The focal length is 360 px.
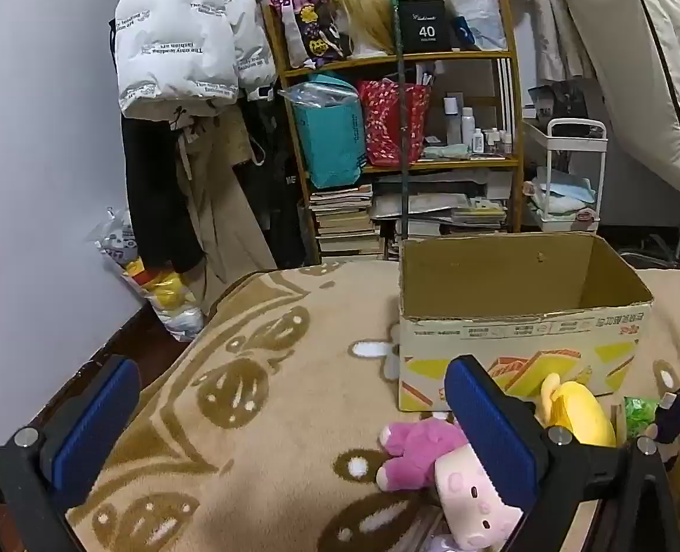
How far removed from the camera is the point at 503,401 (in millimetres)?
82

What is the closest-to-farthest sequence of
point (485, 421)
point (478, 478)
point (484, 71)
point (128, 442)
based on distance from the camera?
point (485, 421)
point (478, 478)
point (128, 442)
point (484, 71)

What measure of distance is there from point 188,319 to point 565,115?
4.223ft

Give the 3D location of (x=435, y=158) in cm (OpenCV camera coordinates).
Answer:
(29.5, -35.0, 103.3)

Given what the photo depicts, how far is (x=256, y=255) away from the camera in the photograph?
1.136 m

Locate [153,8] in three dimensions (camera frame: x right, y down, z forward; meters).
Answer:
(-0.393, -0.591, 0.557)

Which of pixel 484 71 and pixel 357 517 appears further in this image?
pixel 484 71

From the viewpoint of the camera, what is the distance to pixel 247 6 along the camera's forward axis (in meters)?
0.730

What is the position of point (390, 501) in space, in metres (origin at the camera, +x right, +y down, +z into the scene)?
(0.046, 0.181, 0.249)

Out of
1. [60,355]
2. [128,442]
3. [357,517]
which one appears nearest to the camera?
[357,517]

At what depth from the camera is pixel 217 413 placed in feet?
1.180

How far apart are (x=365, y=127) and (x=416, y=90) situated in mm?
188

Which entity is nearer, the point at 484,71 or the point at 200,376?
the point at 200,376

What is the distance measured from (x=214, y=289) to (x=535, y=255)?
3.285ft

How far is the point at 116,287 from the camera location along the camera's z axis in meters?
1.062

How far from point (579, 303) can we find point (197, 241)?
0.994 m

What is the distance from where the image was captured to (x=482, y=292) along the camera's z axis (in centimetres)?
40.3

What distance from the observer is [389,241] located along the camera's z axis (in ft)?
3.936

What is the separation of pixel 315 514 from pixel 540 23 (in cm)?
137.7

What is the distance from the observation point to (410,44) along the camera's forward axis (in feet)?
2.787

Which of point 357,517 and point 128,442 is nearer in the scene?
point 357,517

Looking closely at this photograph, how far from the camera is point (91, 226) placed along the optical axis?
936 millimetres

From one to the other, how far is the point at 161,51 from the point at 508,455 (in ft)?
2.714
